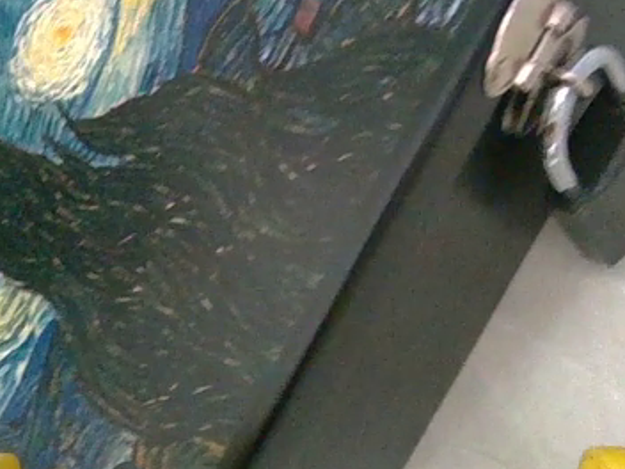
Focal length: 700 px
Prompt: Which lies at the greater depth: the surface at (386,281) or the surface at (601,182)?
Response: the surface at (601,182)

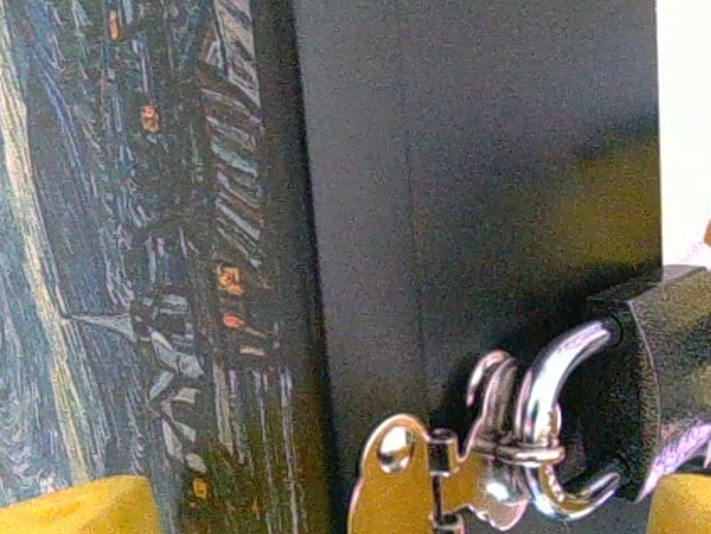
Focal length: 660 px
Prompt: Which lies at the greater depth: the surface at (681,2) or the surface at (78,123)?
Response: the surface at (681,2)

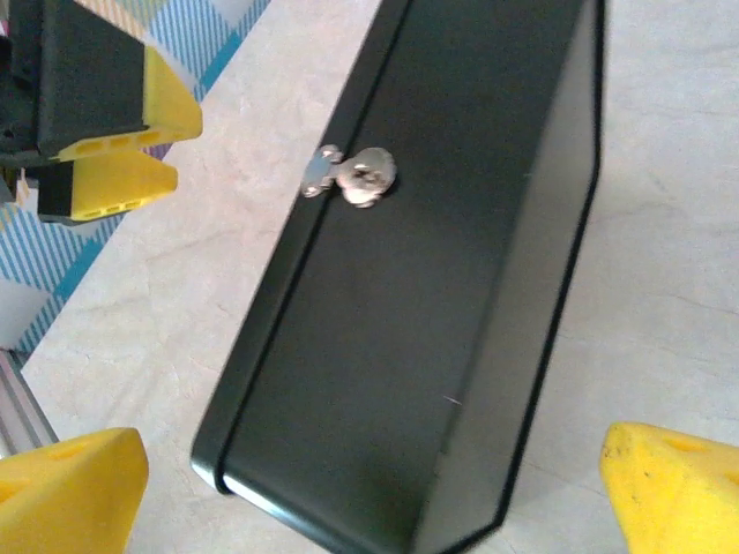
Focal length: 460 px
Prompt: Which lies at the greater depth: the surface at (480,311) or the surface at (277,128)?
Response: the surface at (277,128)

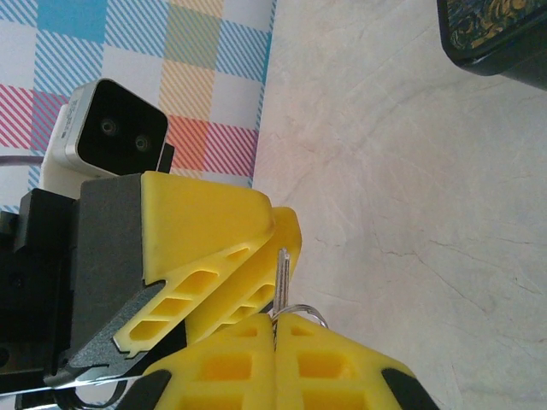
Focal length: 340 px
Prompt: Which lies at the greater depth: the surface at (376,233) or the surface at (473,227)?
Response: the surface at (376,233)

